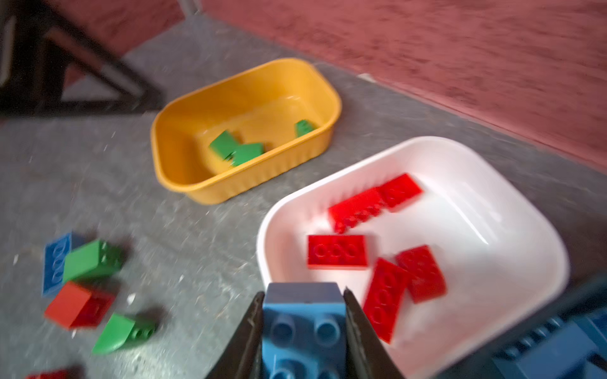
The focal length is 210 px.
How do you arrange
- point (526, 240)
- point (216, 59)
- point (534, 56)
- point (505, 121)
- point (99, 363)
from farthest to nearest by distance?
point (216, 59) → point (505, 121) → point (534, 56) → point (99, 363) → point (526, 240)

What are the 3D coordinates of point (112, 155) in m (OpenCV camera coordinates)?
(-0.326, -0.046, 0.371)

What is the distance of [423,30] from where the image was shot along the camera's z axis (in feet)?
1.041

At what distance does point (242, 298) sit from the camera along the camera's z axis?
0.239 metres

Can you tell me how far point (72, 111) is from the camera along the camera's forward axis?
0.125 metres

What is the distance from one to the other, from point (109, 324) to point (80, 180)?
0.259m

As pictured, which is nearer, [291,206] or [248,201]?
[291,206]

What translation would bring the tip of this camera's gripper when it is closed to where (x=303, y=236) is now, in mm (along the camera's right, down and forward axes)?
(6, 10, 168)

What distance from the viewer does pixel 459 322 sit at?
0.588 ft

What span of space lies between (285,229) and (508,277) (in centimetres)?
21.7

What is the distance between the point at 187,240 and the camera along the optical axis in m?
0.280

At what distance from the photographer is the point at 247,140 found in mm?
351

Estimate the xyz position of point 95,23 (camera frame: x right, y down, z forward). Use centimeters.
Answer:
(-48.9, -35.9, 50.7)

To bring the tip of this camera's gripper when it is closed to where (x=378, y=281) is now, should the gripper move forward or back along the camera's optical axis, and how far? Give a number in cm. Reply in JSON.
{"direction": "forward", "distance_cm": 11.7}

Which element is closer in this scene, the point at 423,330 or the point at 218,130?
the point at 423,330

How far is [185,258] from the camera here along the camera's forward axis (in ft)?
0.882

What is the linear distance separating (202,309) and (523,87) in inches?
19.18

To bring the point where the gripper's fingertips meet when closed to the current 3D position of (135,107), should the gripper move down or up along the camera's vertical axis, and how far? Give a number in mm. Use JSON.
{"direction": "up", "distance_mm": 100}

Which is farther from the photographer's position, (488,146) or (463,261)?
(488,146)

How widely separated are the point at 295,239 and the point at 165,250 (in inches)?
6.71

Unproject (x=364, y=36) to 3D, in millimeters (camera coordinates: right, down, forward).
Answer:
(116, -247, 380)

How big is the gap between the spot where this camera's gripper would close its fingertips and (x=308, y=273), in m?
0.154

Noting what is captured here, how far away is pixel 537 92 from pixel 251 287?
17.17 inches

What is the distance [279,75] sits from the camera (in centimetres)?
35.5

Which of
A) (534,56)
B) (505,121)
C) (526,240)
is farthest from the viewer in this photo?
(505,121)

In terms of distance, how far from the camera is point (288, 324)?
0.232ft

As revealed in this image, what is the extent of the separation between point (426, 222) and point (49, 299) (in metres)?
0.466
